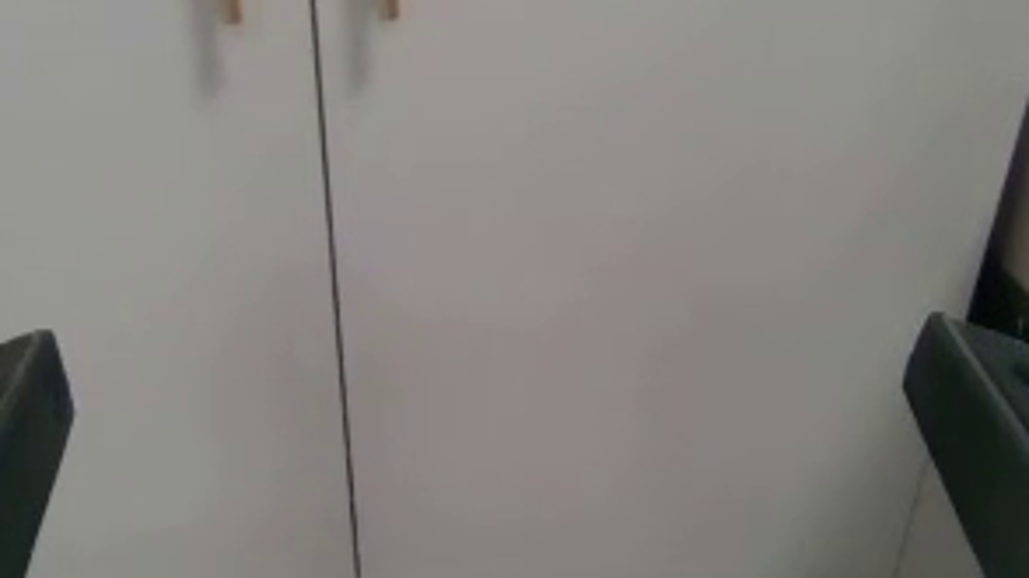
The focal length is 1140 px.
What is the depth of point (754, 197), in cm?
69.7
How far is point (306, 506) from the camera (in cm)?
84.2
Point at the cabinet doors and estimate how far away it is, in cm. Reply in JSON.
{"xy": [698, 187], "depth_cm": 69.1}
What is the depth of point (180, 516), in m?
0.843
